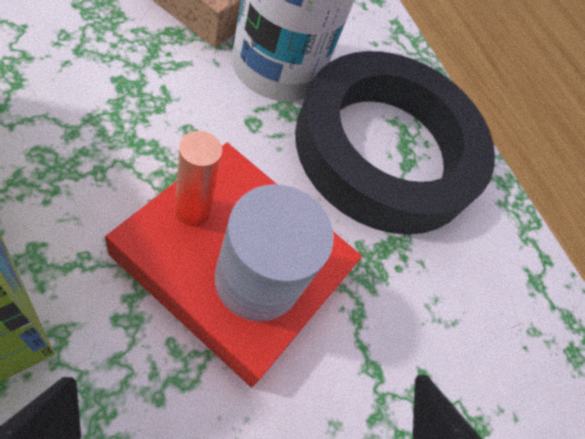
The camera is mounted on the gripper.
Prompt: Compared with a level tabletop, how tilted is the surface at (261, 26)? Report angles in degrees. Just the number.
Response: 90

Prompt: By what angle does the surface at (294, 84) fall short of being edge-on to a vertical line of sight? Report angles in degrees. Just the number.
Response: 1

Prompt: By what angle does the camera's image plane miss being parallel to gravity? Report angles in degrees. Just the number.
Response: 58

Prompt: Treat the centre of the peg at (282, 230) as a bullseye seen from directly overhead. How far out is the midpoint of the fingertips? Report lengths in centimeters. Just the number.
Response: 6.6

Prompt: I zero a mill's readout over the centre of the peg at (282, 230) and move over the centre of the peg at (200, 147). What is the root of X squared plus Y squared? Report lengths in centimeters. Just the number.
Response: 4.4

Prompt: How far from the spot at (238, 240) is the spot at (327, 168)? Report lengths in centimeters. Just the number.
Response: 9.8

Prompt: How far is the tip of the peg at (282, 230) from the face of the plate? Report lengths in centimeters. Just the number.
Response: 4.8

